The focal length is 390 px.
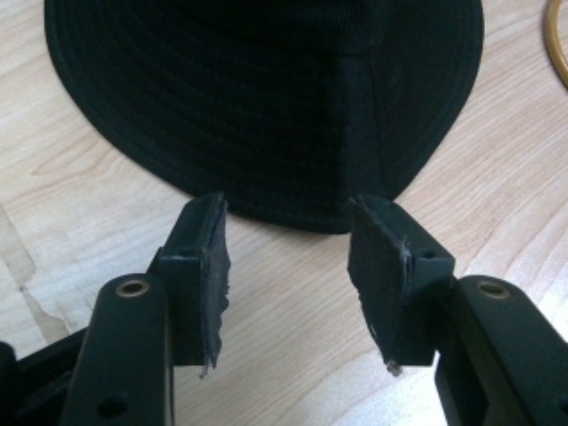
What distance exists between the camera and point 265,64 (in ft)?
0.475

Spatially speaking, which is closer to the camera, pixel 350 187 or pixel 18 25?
pixel 350 187

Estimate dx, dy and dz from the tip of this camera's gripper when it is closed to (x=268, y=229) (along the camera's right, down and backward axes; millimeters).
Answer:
(-8, 0, -56)

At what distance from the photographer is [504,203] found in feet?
0.607

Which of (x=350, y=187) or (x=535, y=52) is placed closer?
(x=350, y=187)

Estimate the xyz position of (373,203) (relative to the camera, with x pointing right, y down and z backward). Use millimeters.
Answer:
(22, -2, -99)

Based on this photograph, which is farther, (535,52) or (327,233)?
(535,52)

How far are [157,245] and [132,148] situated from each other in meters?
0.049

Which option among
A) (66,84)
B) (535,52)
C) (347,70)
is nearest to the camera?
(347,70)

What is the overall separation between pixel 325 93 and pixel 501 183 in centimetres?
10.3

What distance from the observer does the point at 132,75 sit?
17.7 cm

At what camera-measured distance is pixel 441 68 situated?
0.665 ft

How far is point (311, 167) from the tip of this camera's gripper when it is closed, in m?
0.050

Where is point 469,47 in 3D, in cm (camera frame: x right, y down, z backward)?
(9.9, -8.9, -21.4)

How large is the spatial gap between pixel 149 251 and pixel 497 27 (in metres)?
0.228

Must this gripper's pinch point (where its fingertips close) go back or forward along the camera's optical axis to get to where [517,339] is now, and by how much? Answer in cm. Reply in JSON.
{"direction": "back", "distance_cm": 5.3}

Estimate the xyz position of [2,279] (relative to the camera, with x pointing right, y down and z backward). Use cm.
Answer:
(-11.7, 2.8, -15.1)

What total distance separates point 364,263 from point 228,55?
0.331 feet

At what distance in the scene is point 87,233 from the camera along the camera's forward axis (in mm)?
162

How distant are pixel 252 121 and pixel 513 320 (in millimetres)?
117

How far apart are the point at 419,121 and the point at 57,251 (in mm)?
173

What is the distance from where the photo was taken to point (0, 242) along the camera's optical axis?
15.7cm

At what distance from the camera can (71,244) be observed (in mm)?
159

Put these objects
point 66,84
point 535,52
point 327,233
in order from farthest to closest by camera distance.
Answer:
point 535,52, point 66,84, point 327,233

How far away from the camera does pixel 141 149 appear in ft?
0.569

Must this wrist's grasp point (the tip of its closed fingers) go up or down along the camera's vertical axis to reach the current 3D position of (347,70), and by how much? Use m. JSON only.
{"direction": "up", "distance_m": 0.058}

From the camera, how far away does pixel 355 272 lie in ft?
0.334
